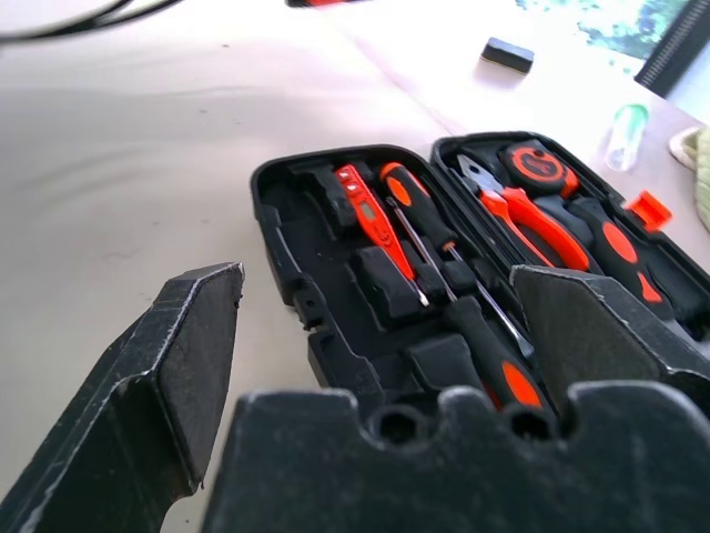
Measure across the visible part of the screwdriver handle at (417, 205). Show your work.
Physical span: about 2.1 cm
Opposite edges: (406, 214), (430, 197)
Apparent span = sqrt((430 - 406)^2 + (214 - 197)^2) = 29 px
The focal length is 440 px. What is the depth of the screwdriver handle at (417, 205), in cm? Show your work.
Depth = focal length * physical span / apparent span = 440 * 2.1 / 29 = 31.9 cm
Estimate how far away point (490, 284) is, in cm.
27.1
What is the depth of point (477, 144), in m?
0.380
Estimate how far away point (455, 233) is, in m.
0.293
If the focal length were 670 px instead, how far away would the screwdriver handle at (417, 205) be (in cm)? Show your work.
Depth = focal length * physical span / apparent span = 670 * 2.1 / 29 = 48.5 cm
